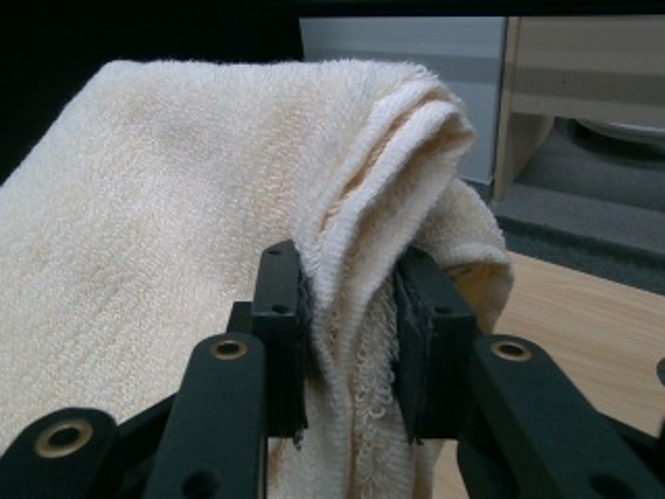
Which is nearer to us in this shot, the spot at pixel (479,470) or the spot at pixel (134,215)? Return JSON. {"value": "spot at pixel (479,470)"}
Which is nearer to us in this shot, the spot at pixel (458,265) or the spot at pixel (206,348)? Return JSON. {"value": "spot at pixel (206,348)"}
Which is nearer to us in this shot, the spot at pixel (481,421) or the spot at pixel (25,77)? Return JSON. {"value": "spot at pixel (481,421)"}
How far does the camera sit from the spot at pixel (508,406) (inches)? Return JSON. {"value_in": 2.3}
